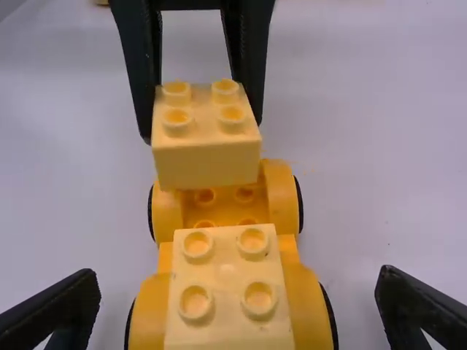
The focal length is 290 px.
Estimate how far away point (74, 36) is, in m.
0.295
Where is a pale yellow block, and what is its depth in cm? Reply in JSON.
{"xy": [229, 305], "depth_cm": 7.3}
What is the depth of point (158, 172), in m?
0.086
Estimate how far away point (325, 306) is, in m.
0.079
